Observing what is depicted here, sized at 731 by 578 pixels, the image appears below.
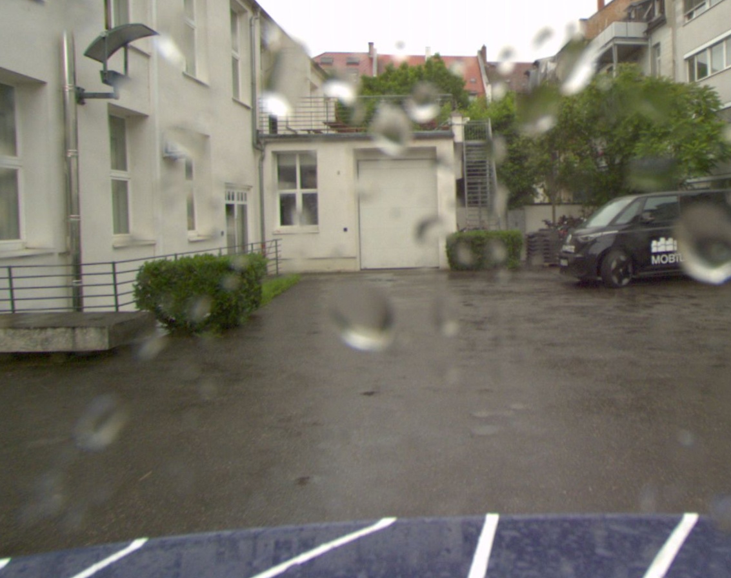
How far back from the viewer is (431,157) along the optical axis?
17.6 metres

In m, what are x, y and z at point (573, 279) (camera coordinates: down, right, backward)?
(-0.18, 4.48, -11.90)

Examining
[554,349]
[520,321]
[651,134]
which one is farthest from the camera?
[651,134]

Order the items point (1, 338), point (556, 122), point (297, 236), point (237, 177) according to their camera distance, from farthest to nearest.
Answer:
point (556, 122), point (297, 236), point (237, 177), point (1, 338)

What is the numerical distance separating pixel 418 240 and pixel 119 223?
8457 mm

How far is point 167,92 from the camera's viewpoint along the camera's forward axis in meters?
12.8

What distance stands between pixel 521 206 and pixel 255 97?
1478 centimetres

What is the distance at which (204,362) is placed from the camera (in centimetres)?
737

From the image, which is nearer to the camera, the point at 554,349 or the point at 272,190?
the point at 554,349

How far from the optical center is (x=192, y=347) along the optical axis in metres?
8.86

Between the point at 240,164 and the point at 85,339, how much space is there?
1057 centimetres

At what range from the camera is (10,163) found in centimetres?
939

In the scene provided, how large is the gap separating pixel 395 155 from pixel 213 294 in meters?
11.0

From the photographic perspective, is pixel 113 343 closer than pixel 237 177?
Yes

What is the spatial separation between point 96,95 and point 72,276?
3.05 m

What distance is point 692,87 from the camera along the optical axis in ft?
69.1

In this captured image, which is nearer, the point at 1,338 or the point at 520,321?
the point at 1,338

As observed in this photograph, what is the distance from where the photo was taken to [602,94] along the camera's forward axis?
21.2 meters

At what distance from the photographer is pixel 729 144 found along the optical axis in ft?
59.8

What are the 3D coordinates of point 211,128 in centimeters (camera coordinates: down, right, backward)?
(-390, -347, -1490)

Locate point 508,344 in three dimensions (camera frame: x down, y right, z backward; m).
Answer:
(0.69, 1.82, -7.21)

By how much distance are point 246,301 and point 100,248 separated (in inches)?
134

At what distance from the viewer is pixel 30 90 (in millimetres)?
9157
